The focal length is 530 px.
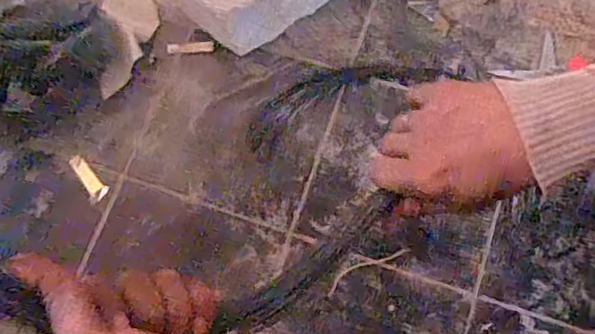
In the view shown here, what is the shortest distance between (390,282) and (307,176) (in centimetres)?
14.3

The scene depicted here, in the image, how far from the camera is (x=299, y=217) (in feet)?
1.864

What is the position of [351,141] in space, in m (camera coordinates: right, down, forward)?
(0.060, -0.029, 0.592)

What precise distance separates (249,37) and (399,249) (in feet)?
0.965

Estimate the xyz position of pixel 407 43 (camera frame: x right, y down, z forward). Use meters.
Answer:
(0.129, -0.145, 0.623)

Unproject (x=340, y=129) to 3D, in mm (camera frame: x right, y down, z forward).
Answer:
(48, -42, 597)

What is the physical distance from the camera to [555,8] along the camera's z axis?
2.013 feet

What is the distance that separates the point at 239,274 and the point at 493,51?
382mm

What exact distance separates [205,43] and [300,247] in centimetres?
26.6

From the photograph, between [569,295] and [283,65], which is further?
[283,65]

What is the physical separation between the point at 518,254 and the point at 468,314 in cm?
8.0

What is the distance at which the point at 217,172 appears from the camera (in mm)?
596

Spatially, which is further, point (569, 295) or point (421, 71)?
point (421, 71)

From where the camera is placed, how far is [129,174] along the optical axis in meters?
0.599

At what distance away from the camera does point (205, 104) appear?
2.032 ft

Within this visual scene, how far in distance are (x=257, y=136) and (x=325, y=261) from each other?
0.161 meters

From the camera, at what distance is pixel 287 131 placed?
1.977 feet

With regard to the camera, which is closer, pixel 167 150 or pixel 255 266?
pixel 255 266

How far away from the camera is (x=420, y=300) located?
53.6 centimetres

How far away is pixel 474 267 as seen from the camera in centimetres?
53.9

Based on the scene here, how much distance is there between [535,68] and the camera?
1.971 feet
